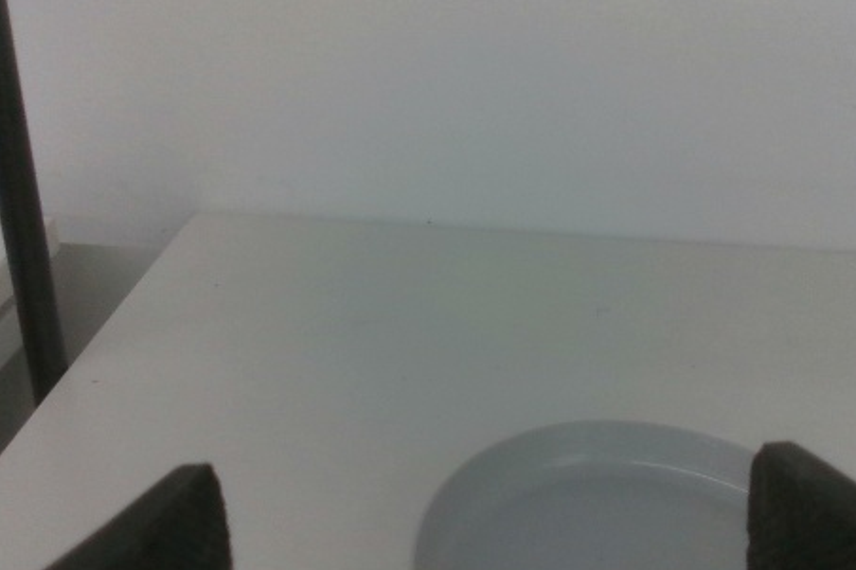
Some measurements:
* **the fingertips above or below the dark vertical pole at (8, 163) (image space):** below
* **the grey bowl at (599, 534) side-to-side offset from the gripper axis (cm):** 5.1 right
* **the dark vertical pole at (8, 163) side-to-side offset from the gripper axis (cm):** 21.3 left
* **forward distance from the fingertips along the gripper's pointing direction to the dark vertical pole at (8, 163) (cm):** 28.9
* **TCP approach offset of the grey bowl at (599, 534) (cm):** 19.7
